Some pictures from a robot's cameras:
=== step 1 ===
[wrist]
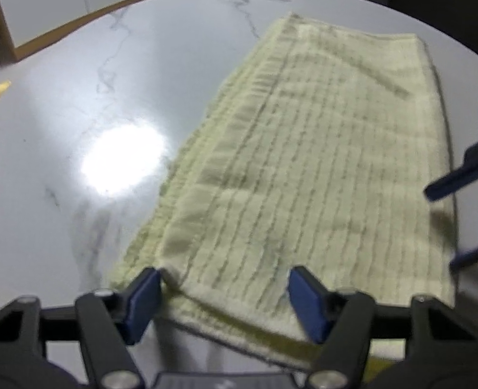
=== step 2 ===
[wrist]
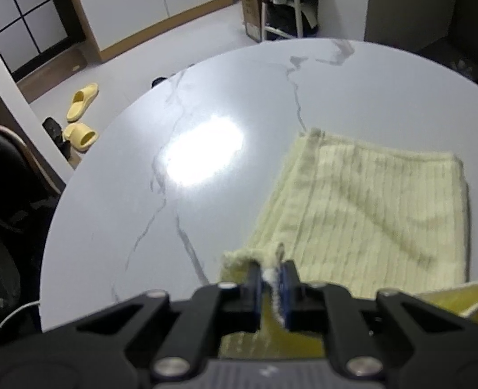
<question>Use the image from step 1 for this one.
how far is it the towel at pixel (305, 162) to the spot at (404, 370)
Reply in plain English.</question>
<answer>Measured point to point, the towel at pixel (305, 162) and the spot at (404, 370) are 16.7 cm apart.</answer>
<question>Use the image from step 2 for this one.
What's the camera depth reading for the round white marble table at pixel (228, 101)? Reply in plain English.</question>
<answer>From the look of it, the round white marble table at pixel (228, 101) is 36.3 cm from the camera.</answer>
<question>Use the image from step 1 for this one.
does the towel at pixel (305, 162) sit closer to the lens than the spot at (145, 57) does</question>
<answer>Yes</answer>
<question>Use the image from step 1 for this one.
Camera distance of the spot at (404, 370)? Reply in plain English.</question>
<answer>In camera coordinates, the spot at (404, 370) has a depth of 5.7 cm.</answer>
